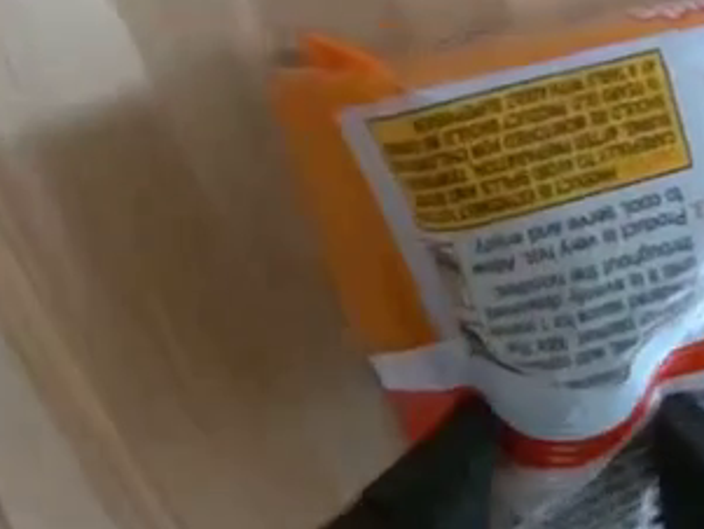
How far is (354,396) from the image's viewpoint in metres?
0.118

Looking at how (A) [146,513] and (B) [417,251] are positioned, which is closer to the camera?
(B) [417,251]

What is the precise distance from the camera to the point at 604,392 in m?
0.086

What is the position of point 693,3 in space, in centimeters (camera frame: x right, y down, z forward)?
(3.7, -2.9, 7.9)

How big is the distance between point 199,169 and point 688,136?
2.50 inches

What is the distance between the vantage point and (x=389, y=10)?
106 mm

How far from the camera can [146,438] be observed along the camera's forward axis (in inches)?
4.55

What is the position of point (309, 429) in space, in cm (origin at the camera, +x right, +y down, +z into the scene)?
(-0.6, 2.5, 11.8)

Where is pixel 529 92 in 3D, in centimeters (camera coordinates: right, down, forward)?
(1.9, -1.8, 7.8)

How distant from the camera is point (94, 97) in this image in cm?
10.5

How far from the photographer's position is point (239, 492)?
119mm

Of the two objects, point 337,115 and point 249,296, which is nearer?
point 337,115

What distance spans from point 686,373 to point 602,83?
0.037 metres

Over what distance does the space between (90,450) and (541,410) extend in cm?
6.5

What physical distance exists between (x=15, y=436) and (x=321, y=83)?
66 mm

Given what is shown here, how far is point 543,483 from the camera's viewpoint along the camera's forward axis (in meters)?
0.090

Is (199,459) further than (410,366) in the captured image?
Yes

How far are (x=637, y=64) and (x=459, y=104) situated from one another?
19mm

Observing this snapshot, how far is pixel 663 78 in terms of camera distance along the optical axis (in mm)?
77

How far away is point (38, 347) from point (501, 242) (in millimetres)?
66

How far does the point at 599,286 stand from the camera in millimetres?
82
